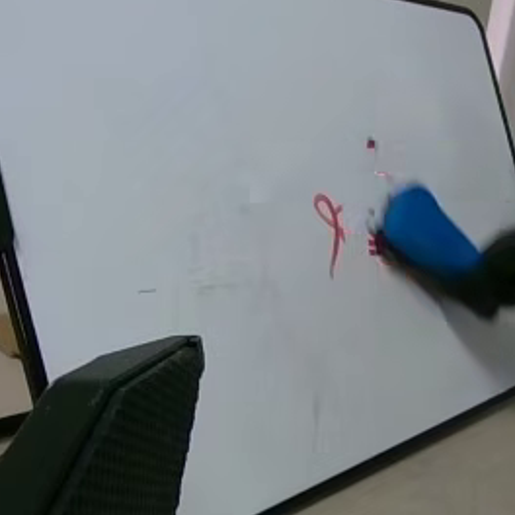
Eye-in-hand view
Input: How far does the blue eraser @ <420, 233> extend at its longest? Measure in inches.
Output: 2 in
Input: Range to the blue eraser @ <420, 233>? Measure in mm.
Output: 329 mm
